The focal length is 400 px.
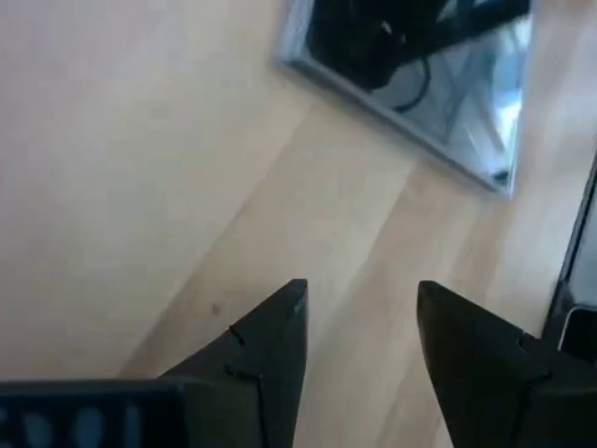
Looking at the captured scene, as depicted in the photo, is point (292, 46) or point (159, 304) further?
point (292, 46)

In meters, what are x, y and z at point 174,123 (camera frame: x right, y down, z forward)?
(-0.033, -0.026, 0.110)

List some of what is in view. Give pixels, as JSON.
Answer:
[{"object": "case", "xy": [414, 64]}]

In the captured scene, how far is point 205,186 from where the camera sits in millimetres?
114

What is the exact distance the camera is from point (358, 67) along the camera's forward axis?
0.142m

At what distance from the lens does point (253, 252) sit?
12.3 centimetres

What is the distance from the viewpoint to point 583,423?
0.045 metres

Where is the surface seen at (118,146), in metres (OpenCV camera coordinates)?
(-0.044, -0.019, 0.102)

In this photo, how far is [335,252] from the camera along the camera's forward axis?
14.3 centimetres

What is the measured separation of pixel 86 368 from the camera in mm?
97

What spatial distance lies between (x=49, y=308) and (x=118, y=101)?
0.051m

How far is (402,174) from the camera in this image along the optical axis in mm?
166

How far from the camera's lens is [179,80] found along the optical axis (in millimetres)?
110

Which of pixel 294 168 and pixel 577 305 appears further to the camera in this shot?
pixel 577 305

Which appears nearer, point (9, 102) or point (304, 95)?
point (9, 102)

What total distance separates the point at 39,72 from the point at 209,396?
0.087m

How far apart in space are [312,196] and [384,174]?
3.9cm

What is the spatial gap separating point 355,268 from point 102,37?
0.104 m
